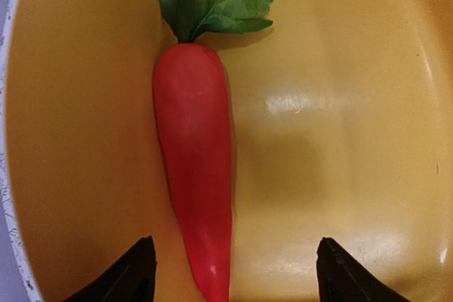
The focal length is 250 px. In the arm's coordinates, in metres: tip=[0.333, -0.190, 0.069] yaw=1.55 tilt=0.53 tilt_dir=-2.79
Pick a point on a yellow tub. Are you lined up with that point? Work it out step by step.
Yellow tub: at (354, 93)
Going straight down, the gripper lands at: (258, 209)
Error right in the image ~ 0.062 m
Error up in the image ~ 0.072 m
Image right, in the arm's axes = (cos(yaw), sin(yaw)) = (cos(1.55), sin(1.55)) = (0.021, 1.000)
Image up, in the arm's axes = (-sin(yaw), cos(yaw)) = (-1.000, 0.021)
Move = error right * image right + error up * image up = 0.062 * (0.021, 1.000) + 0.072 * (-1.000, 0.021) = (-0.071, 0.064) m
New position = tip + move = (0.333, -0.190) + (-0.071, 0.064) = (0.262, -0.126) m
Length of the move = sqrt((-0.071)**2 + 0.064**2) = 0.096 m
Lined up (within 0.02 m)? 0.096 >= 0.02, so no
